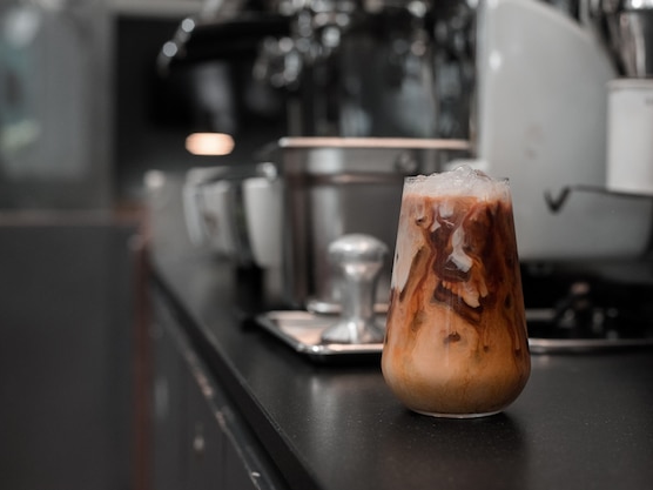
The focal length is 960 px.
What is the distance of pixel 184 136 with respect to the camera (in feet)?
14.4

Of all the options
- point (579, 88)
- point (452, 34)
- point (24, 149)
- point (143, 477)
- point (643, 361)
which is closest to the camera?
point (643, 361)

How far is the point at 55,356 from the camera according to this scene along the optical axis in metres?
2.71

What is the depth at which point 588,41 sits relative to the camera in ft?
3.32

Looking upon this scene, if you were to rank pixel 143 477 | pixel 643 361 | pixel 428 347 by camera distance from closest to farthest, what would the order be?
pixel 428 347
pixel 643 361
pixel 143 477

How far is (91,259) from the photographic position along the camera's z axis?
9.12 feet

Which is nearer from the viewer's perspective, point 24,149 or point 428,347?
point 428,347

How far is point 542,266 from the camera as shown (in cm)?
103

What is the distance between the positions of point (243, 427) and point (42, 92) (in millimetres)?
2894

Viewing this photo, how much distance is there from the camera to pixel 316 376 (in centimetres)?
72

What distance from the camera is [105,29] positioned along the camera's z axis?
3495mm

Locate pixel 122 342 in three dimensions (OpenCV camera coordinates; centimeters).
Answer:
(-58, 28, 274)

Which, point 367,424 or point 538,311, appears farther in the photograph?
point 538,311

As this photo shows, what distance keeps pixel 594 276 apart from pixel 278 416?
0.56m

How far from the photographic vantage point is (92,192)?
11.1 ft

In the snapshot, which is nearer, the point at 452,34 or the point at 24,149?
the point at 452,34

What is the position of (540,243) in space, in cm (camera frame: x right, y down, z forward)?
(22, 0, 100)

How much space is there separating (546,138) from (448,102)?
1.71 feet

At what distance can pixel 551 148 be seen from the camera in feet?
3.30

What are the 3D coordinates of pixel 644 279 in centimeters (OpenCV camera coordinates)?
(32, 3, 98)

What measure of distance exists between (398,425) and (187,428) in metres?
0.57

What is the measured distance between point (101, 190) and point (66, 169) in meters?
0.14

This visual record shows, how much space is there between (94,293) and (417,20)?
5.07 ft
